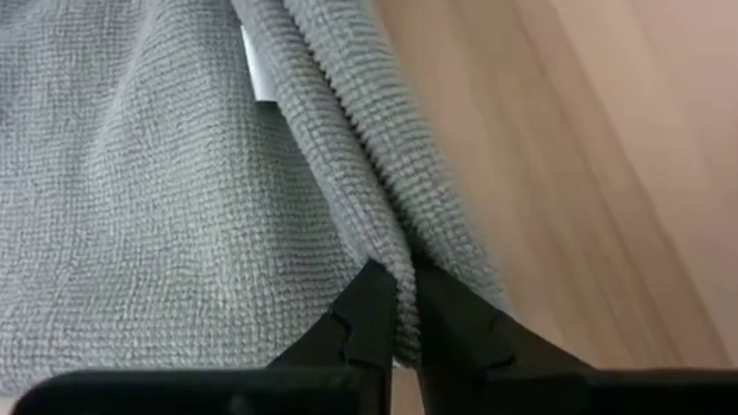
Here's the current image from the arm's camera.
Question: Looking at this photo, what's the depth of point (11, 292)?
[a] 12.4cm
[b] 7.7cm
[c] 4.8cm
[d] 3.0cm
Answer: a

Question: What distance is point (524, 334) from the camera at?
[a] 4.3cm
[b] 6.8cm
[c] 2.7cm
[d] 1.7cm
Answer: b

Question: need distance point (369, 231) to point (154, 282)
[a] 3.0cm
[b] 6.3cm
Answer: b

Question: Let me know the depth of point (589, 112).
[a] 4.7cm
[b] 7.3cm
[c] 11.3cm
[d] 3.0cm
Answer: c

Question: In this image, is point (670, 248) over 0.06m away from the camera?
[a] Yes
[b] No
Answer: a

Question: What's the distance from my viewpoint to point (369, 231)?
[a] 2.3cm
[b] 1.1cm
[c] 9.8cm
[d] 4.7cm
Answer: c

